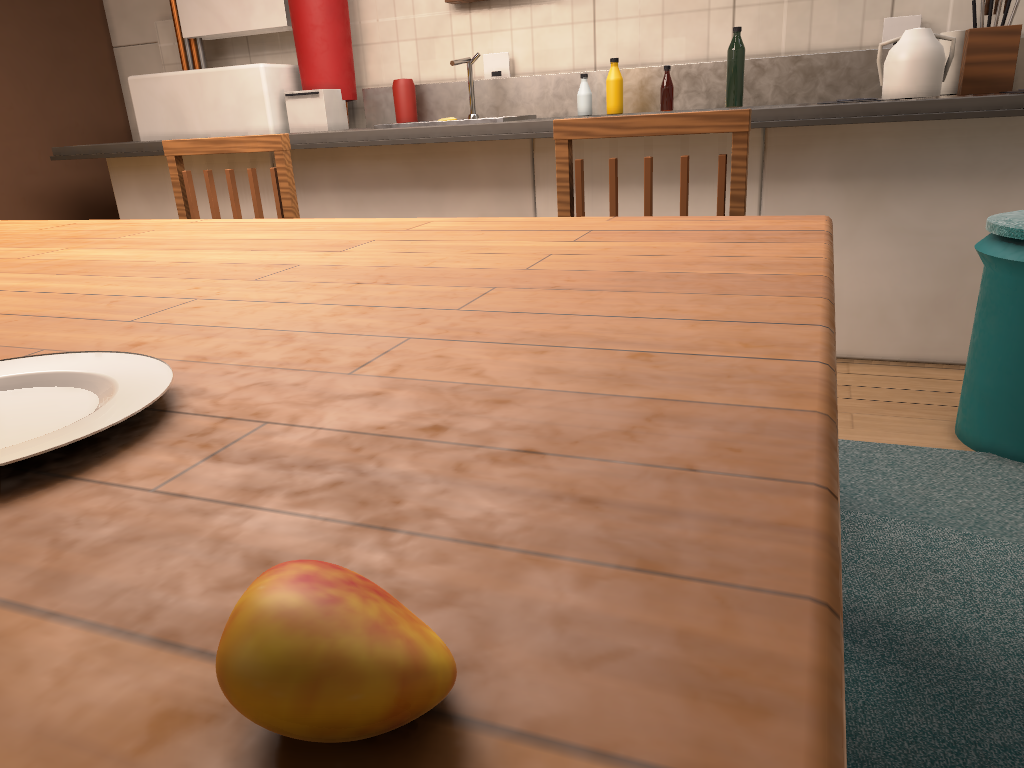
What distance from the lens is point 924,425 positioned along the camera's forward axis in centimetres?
232.5

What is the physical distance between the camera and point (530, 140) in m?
3.09

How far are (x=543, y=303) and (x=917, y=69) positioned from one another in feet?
7.63

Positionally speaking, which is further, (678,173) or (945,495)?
(678,173)

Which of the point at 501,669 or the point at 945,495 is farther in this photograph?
the point at 945,495

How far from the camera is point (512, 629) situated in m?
0.32

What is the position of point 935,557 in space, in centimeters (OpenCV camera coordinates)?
(91.9, 37.7, 164.9)

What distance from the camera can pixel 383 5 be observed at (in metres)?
3.70

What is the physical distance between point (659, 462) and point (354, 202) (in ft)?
10.65

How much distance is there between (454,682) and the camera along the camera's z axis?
0.886ft

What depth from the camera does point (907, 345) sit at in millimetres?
2829

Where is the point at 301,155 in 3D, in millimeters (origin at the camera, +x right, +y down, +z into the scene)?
(-969, -1051, 3497)

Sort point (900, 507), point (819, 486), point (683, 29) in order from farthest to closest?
point (683, 29) → point (900, 507) → point (819, 486)

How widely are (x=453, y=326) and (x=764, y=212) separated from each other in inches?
93.63

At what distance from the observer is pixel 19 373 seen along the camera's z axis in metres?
0.66

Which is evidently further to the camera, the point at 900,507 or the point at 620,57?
the point at 620,57

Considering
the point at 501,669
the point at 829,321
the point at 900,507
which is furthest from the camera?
the point at 900,507

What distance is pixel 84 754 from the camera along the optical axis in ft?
0.89

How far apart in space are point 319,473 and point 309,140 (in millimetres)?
2992

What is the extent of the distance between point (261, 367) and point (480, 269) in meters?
0.43

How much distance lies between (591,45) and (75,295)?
291.5 cm

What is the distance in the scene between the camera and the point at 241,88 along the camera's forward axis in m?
3.61

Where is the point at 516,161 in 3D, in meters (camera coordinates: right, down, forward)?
(0.019, -0.918, 3.136)
